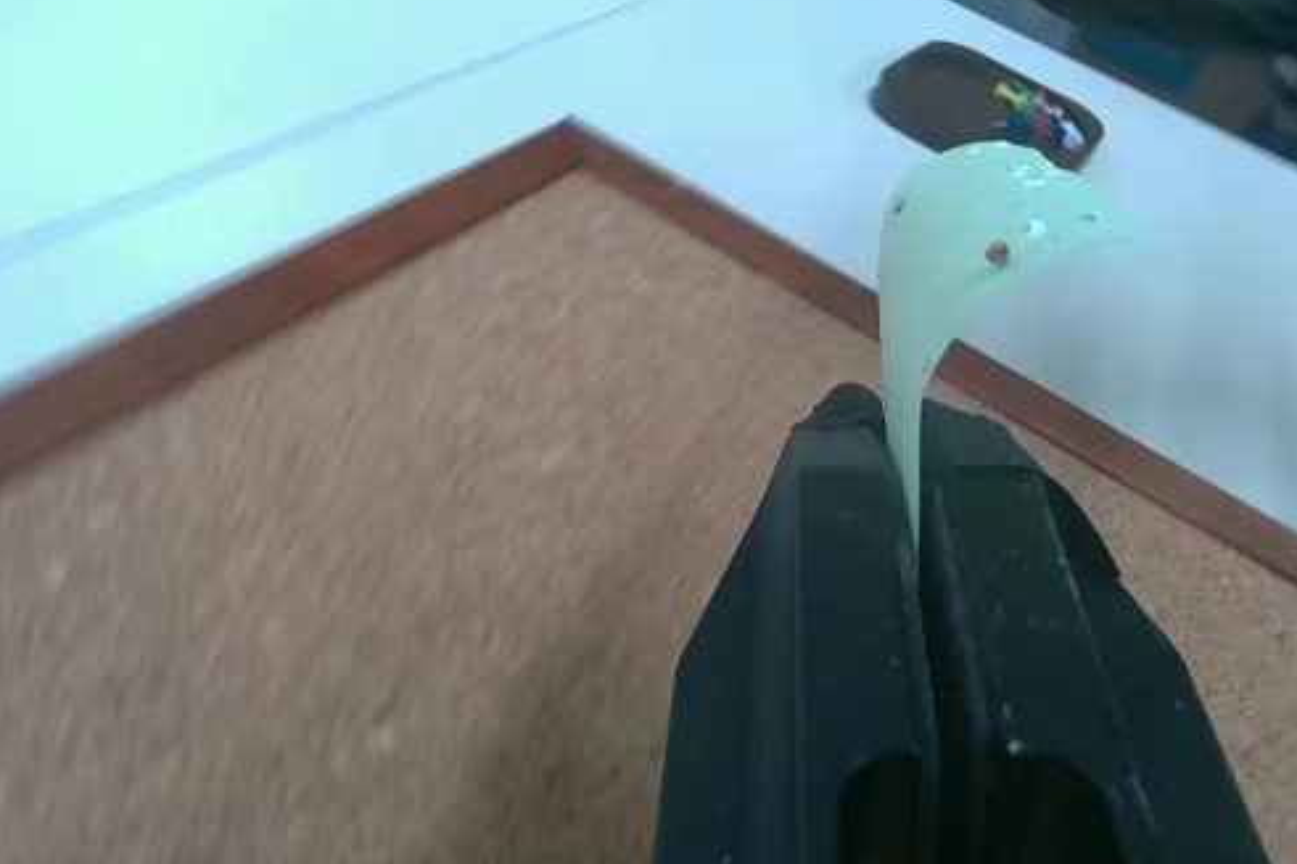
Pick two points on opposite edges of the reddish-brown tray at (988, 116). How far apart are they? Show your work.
True span ≈ 9.1 cm
Edge pixels: (888, 67), (1082, 163)
Apparent span = sqrt((1082 - 888)^2 + (163 - 67)^2) = 216 px
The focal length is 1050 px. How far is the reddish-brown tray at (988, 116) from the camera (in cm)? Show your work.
Depth = focal length * true span / apparent span = 1050 * 9.1 / 216 = 44.2 cm
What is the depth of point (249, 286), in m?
0.22
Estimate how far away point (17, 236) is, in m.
0.23
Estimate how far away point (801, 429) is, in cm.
8.1
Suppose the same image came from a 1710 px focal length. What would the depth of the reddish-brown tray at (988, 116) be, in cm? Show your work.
Depth = focal length * true span / apparent span = 1710 * 9.1 / 216 = 72.0 cm
